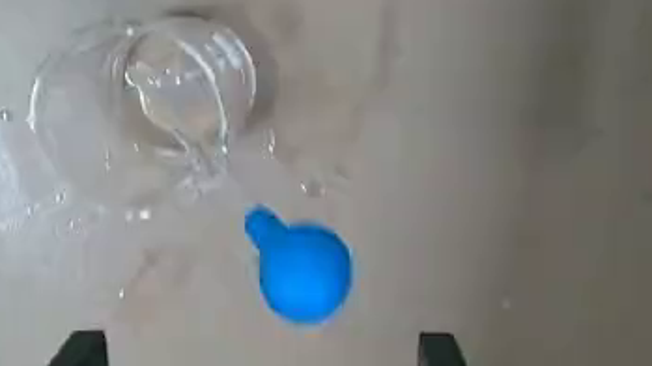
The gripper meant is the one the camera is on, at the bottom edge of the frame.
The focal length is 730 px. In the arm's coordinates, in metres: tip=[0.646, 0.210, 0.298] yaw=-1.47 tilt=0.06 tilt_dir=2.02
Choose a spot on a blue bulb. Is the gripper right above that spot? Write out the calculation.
Blue bulb: pixel (307, 266)
Where the gripper would land: (320, 126)
Gap right in the image: about 0.004 m
Gap up in the image: about -0.014 m
Image right, in the arm's axes = (cos(yaw), sin(yaw)) = (cos(-1.47), sin(-1.47)) = (0.101, -0.995)
Image up, in the arm's axes = (-sin(yaw), cos(yaw)) = (0.995, 0.101)
Move = gap right * image right + gap up * image up = 0.004 * (0.101, -0.995) + (-0.014) * (0.995, 0.101) = (-0.014, -0.005) m
New position = tip + move = (0.646, 0.210) + (-0.014, -0.005) = (0.632, 0.205) m
Distance to move = sqrt((-0.014)^2 + (-0.005)^2) = 0.015 m
Lined up (within 0.02 m)? 0.015 < 0.02, so yes
